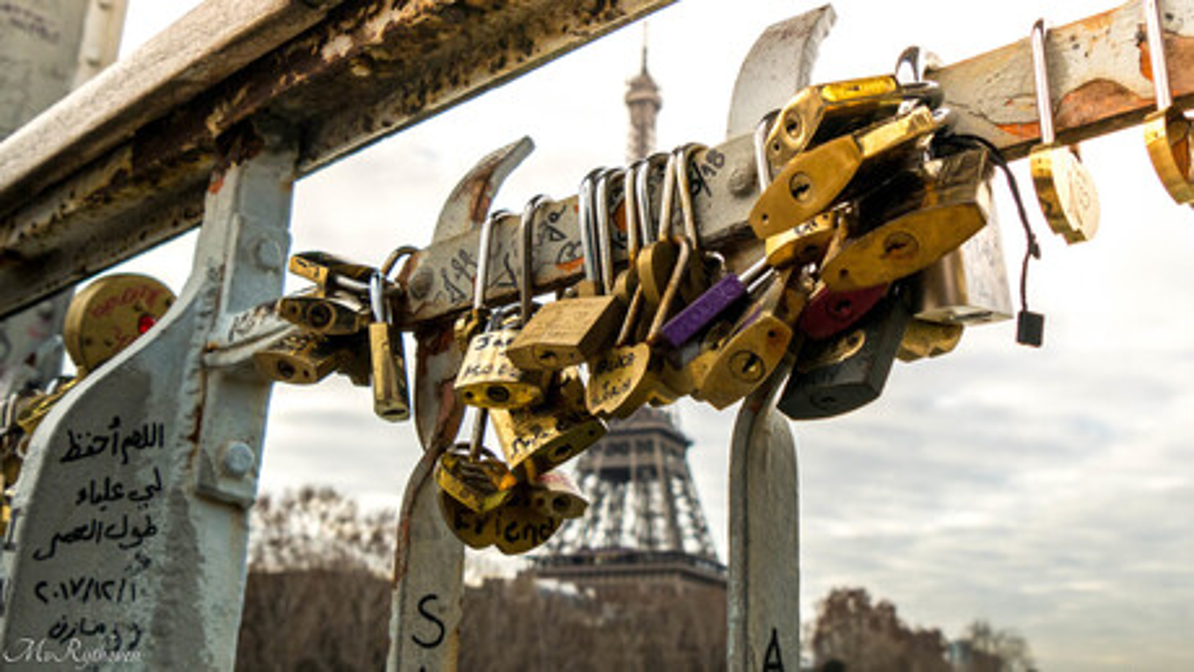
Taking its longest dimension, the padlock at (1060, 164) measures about 7.5 centimeters.
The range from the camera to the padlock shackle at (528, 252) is 74.4 centimeters.
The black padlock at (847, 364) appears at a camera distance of 60.0 centimeters.
